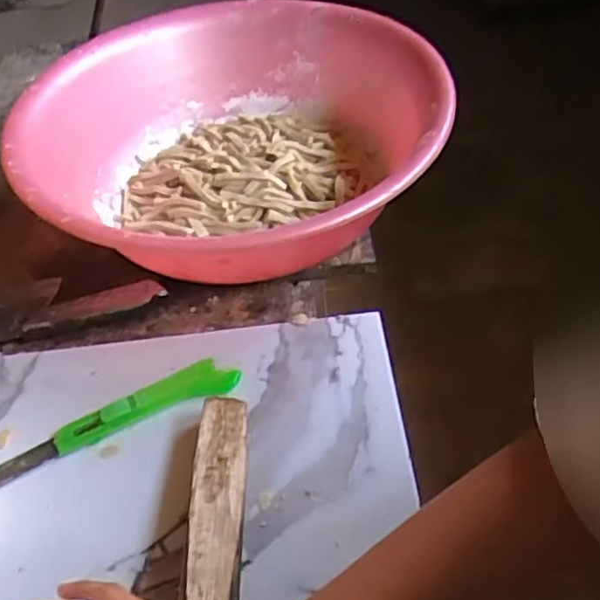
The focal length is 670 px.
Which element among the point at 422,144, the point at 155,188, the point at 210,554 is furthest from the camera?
the point at 155,188

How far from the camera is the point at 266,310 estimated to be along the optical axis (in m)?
0.598

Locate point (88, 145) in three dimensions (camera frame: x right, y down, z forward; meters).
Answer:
(-0.216, -0.158, 0.682)

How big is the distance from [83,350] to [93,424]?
8.2 cm

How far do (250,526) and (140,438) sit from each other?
11.3cm

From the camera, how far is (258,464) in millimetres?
478

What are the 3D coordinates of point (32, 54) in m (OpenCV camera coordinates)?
(-0.387, -0.355, 0.965)

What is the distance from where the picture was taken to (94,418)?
1.666 feet

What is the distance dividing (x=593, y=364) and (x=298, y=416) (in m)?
1.668

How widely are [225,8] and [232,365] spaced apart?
16.69 inches

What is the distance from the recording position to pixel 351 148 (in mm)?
746

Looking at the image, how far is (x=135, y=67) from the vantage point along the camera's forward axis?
73.4 centimetres

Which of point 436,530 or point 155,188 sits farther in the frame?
point 155,188

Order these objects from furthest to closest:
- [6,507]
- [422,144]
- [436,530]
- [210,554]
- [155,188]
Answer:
1. [155,188]
2. [422,144]
3. [6,507]
4. [210,554]
5. [436,530]

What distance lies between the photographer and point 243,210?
25.19 inches

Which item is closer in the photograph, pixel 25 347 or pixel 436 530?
pixel 436 530

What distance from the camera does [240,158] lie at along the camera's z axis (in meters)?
0.691

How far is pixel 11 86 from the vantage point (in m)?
0.914

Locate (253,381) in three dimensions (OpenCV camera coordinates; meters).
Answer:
(-0.036, 0.064, 0.528)

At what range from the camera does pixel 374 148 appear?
0.734m

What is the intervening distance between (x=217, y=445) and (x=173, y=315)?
16.8 centimetres

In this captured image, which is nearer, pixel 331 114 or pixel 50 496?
pixel 50 496

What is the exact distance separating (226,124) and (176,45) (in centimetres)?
10.1
